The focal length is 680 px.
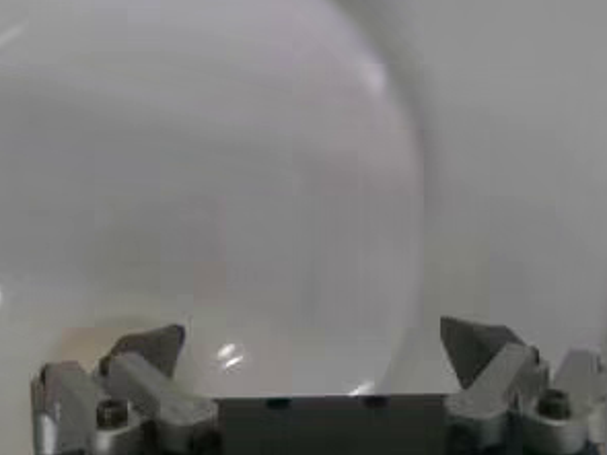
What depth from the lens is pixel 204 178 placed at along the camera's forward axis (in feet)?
1.23

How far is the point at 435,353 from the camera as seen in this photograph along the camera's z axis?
416 millimetres

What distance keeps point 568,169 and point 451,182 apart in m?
0.09

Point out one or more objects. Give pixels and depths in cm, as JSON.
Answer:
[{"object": "plate", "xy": [128, 151], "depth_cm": 36.4}]

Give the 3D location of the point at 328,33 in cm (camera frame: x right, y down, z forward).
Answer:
(1.4, -10.9, 37.7)

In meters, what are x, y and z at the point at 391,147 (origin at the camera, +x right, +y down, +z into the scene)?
(0.051, -0.047, 0.394)

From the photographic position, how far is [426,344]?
415mm

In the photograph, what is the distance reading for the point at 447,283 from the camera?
423 millimetres

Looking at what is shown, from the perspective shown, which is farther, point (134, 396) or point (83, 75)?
point (83, 75)

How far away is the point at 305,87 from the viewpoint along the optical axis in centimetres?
38.1

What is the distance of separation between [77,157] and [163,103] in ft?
0.18

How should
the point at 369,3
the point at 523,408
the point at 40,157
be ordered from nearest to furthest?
1. the point at 523,408
2. the point at 40,157
3. the point at 369,3

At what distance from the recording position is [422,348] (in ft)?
1.36

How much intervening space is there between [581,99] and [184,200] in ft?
0.88

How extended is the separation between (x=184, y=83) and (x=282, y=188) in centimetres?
8.0

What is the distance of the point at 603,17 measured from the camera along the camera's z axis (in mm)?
446

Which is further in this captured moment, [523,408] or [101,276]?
[101,276]

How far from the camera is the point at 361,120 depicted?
0.39 metres
